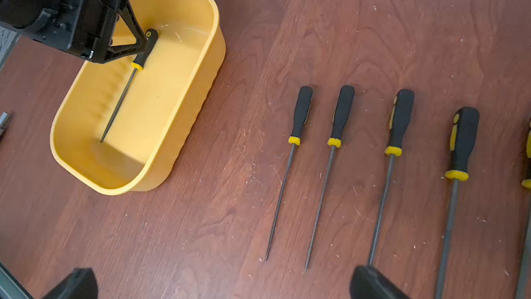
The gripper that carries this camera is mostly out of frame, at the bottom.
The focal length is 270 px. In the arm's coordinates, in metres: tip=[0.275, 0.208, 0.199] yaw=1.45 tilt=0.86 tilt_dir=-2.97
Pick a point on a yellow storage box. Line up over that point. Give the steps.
Yellow storage box: at (121, 164)
Spot straight below the gripper: (287, 255)
Gap right in the image ≈ -0.209 m
Gap up in the image ≈ 0.097 m
Image right, in the arm's axes = (cos(yaw), sin(yaw)) = (cos(1.45), sin(1.45)) = (0.121, 0.993)
Image up, in the arm's axes = (-sin(yaw), cos(yaw)) = (-0.993, 0.121)
Move = gap right × image right + gap up × image up = -0.209 × (0.121, 0.993) + 0.097 × (-0.993, 0.121) = (-0.122, -0.196) m
New position = tip + move = (0.275, 0.208) + (-0.122, -0.196) = (0.153, 0.012) m
Length of the move = √((-0.122)² + (-0.196)²) = 0.231 m
Lined up before moving (within 0.02 m)? 0.231 ≥ 0.02, so no
